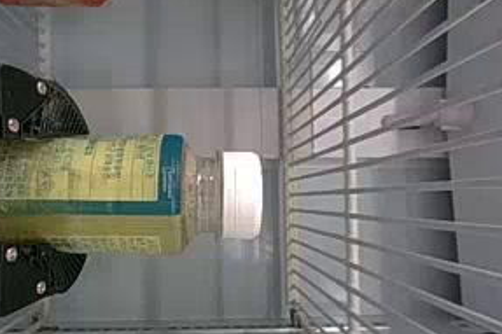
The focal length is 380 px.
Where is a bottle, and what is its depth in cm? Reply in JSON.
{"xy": [121, 193], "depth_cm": 15.3}
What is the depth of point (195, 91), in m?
0.44
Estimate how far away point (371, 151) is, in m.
0.45
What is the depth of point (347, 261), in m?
0.27
